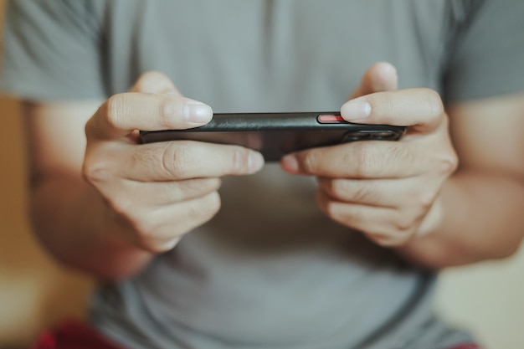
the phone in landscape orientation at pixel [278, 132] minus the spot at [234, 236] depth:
-15.4 cm
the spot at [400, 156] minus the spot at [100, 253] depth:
-14.4 cm
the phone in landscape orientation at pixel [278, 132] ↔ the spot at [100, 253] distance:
22.7 cm
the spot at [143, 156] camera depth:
44.1 cm
